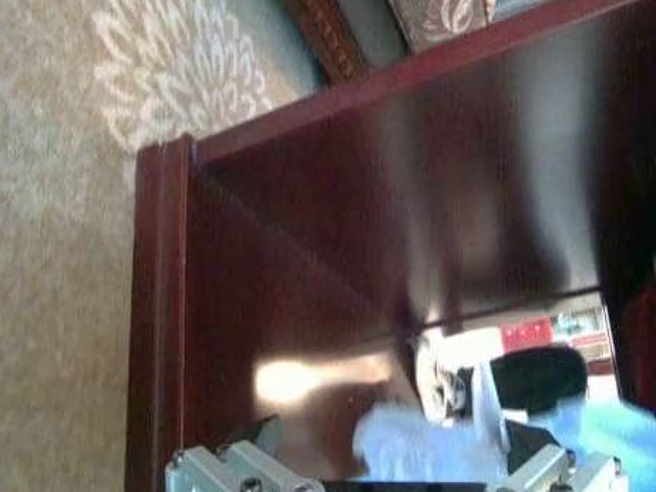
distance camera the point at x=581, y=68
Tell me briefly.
Close to 463 mm.
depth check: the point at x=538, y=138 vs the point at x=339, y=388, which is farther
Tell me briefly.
The point at x=339, y=388, it's more distant.
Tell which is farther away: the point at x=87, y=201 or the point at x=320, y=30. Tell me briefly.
That would be the point at x=320, y=30.
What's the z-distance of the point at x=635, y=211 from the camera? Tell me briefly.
Looks like 726 mm.
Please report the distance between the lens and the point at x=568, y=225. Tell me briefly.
773 mm or so.
